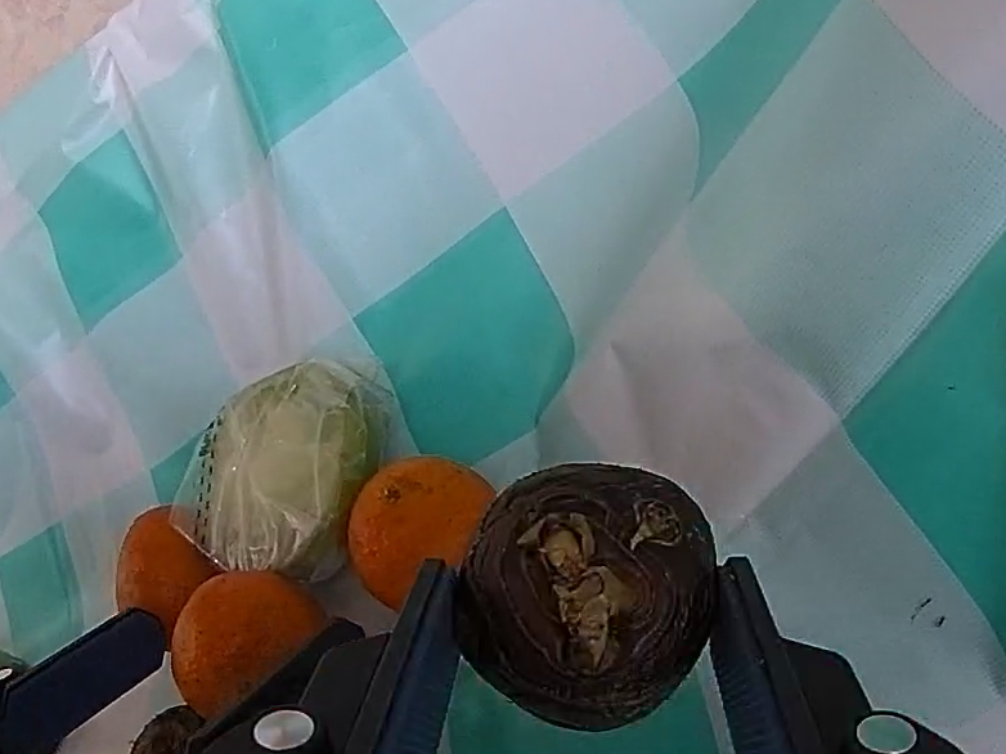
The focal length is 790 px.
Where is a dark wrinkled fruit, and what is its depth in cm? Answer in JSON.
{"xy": [589, 565], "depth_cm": 10.8}
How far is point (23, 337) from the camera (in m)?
0.261
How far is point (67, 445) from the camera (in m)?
0.268
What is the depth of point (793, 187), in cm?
12.5
